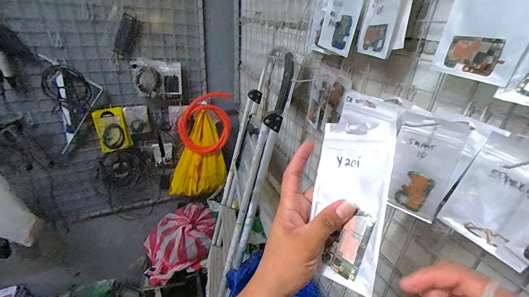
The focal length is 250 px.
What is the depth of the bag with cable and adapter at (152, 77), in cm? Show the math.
Edge pixels: (133, 77), (182, 77)
True span ≈ 23.5 cm
Apparent span = 182 - 133 = 49 px
Distance from the camera = focal length · true span / apparent span = 250 · 23.5 / 49 = 119.9 cm
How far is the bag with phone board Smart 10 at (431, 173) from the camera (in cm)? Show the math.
Edge pixels: (439, 117), (406, 210)
True span ≈ 15.7 cm
Apparent span = √((439 - 406)² + (210 - 117)²) = 99 px
Distance from the camera = focal length · true span / apparent span = 250 · 15.7 / 99 = 39.6 cm
